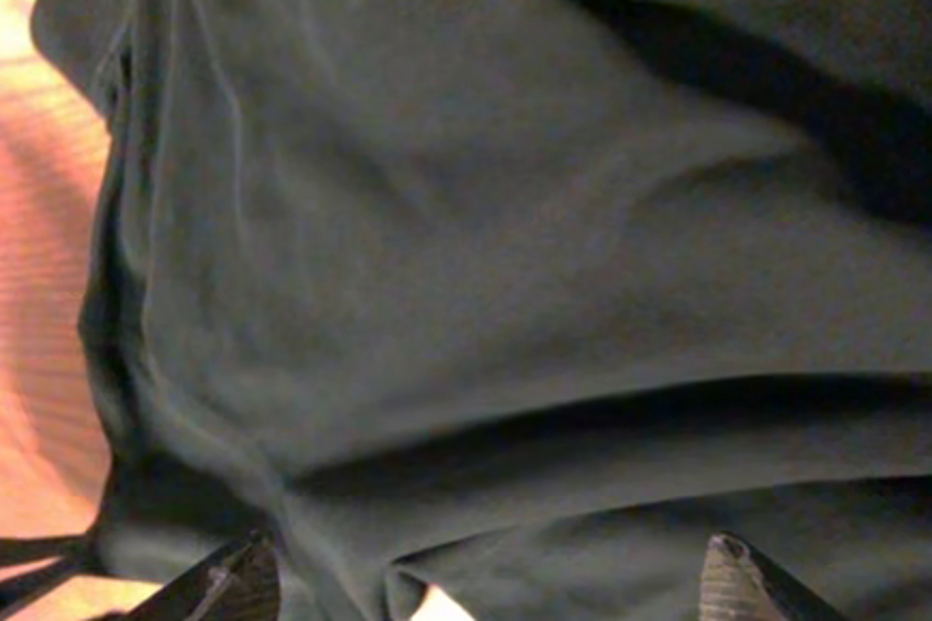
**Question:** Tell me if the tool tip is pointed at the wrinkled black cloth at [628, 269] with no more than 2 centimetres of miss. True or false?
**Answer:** False.

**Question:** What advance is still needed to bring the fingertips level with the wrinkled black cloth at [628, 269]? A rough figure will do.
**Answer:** 12 centimetres.

